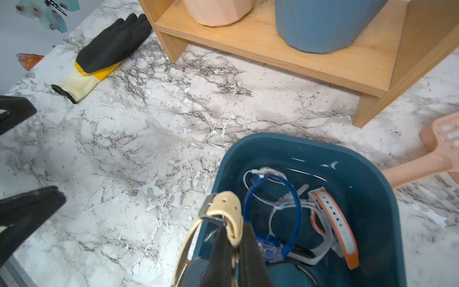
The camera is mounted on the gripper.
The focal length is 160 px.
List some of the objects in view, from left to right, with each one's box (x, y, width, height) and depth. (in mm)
- black and yellow glove: [51, 14, 101, 90], 337 mm
- wooden shelf: [154, 0, 254, 97], 186 mm
- dark teal plastic bin: [193, 133, 213, 154], 168 mm
- blue plastic band: [242, 175, 60, 83], 186 mm
- white plastic band: [268, 200, 65, 65], 175 mm
- blue pot: [275, 0, 113, 53], 165 mm

